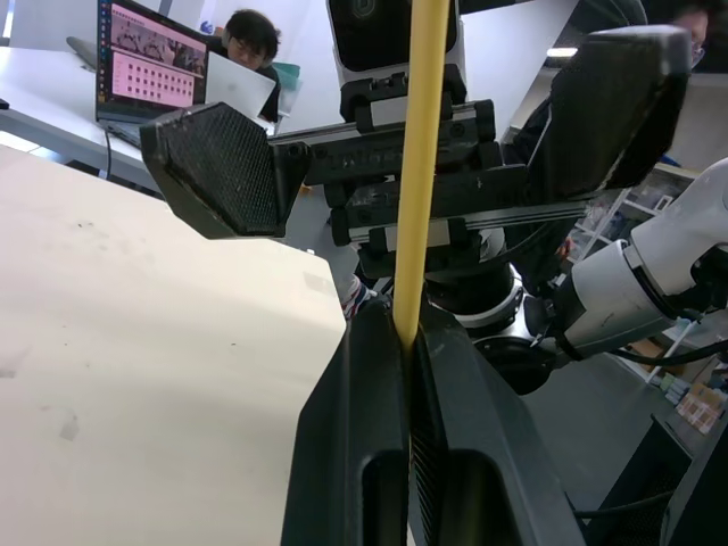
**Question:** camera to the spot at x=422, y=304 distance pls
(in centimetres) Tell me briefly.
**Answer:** The depth at the spot at x=422, y=304 is 8.4 cm.

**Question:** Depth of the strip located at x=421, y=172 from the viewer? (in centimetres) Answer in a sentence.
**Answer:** Seen from the camera, the strip located at x=421, y=172 lies at a depth of 6.7 cm.

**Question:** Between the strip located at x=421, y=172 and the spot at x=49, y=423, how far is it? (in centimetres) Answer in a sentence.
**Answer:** The spot at x=49, y=423 and the strip located at x=421, y=172 are 25.9 cm apart.

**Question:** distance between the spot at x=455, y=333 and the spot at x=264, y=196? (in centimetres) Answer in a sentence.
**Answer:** The estimated distance from the spot at x=264, y=196 to the spot at x=455, y=333 is 7.1 cm.

